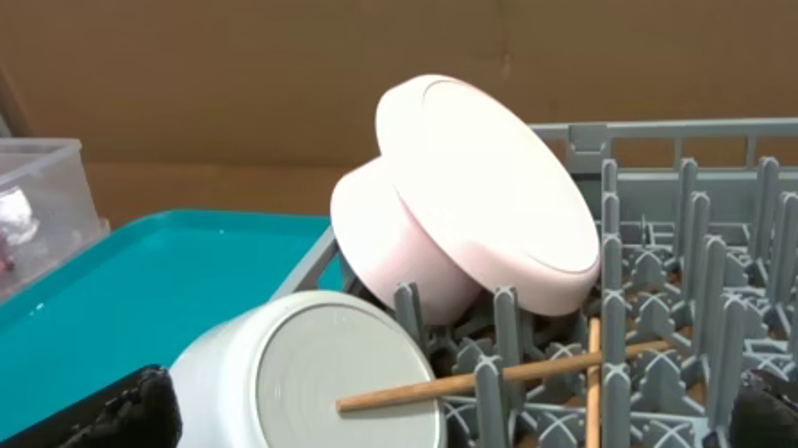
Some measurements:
Input: How much more forward travel do the fingers need to be level with the chopstick at pixel x=450, y=386 (centimeters)? A rough figure will do.
Output: 12 centimetres
